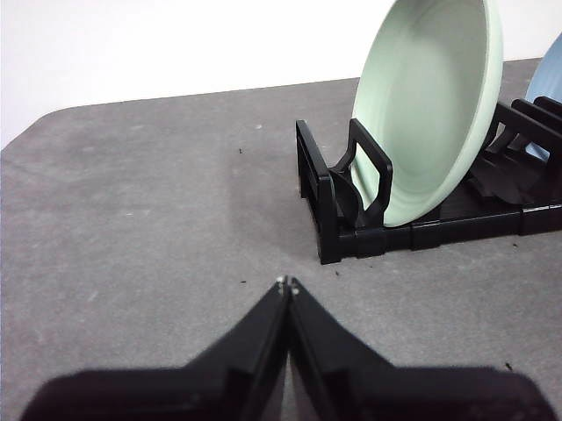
1. What distance is pixel (93, 396) from the camera at? Round it.
I'd say 2 in.
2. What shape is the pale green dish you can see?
Round.
3. What depth would a depth sensor at the camera report for pixel (195, 212)? Round it.
That's 15 in.
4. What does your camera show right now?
A grey surface with a black rack holding a pale green plate and a light blue dish partly in view at the right edge, with your dark gripper at the bottom.
5. What distance is the spot at pixel (132, 228) from the camera at? Round it.
Its depth is about 15 in.
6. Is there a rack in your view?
Yes, a black one.
